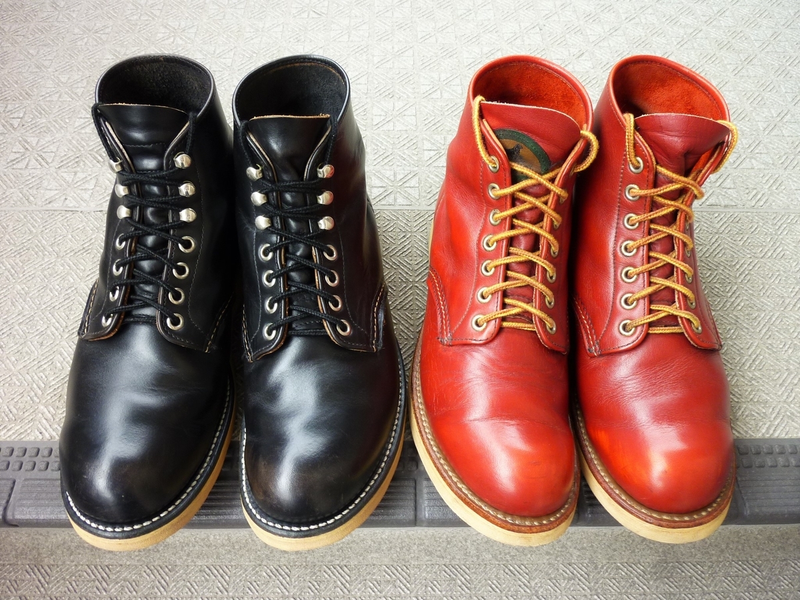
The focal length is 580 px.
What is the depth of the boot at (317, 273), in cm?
38.2
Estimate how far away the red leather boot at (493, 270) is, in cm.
38.6
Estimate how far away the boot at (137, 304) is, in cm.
38.0
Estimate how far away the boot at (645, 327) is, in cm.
38.8
